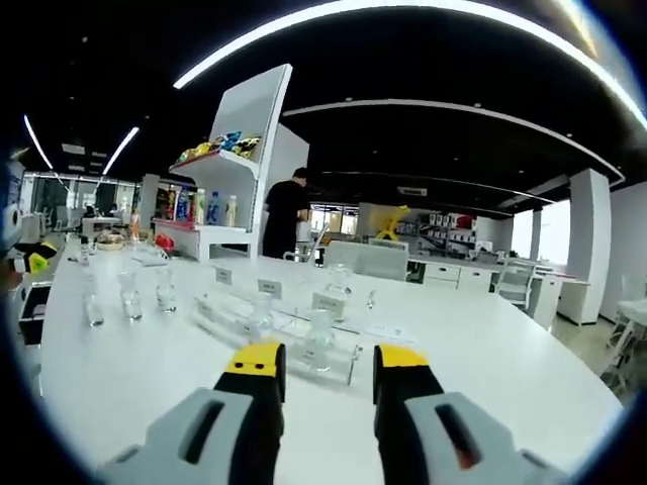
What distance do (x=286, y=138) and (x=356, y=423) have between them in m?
3.628

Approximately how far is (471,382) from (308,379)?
0.259 metres

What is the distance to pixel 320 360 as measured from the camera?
26.3 centimetres

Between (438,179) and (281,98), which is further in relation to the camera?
(438,179)

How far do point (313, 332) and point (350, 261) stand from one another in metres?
0.891

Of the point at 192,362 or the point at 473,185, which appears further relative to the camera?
the point at 473,185

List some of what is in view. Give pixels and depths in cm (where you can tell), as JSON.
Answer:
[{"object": "clear bottle", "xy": [319, 349]}, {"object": "rack", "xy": [289, 355]}, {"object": "white display shelf", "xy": [227, 192], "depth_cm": 116.9}]

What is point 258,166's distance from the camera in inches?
43.22

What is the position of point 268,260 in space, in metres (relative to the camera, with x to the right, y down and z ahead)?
(-0.359, 0.097, 1.173)

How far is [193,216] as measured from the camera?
0.885m

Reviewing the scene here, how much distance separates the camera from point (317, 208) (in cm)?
572.5

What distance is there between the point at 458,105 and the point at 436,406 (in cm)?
299.1

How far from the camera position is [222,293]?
36.1cm

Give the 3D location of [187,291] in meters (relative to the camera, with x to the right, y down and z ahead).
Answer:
(-0.401, 0.135, 0.485)

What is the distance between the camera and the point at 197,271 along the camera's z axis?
0.699m

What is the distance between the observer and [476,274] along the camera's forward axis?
1906 mm

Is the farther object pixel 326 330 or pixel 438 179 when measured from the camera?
pixel 438 179

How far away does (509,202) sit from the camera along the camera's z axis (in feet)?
13.540
